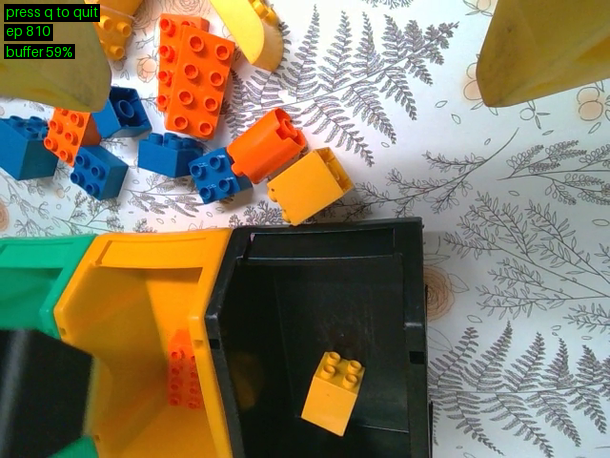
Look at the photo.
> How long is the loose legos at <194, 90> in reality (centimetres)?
6.2
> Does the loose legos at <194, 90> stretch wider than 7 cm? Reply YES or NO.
NO
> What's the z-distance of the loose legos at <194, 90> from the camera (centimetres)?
23.5
